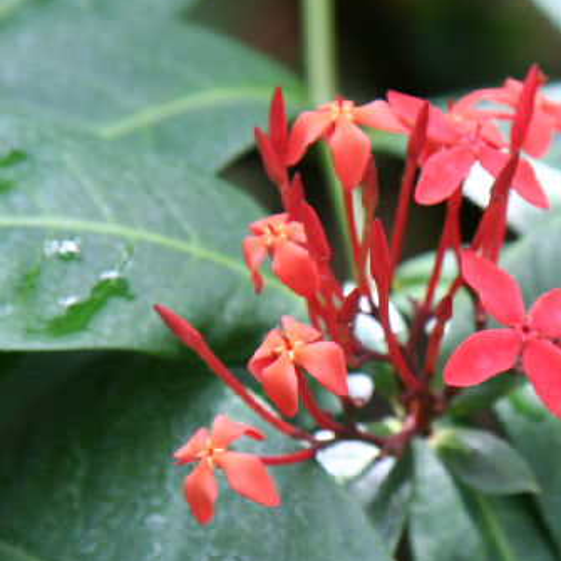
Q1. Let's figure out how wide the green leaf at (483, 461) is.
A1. 0.010 m

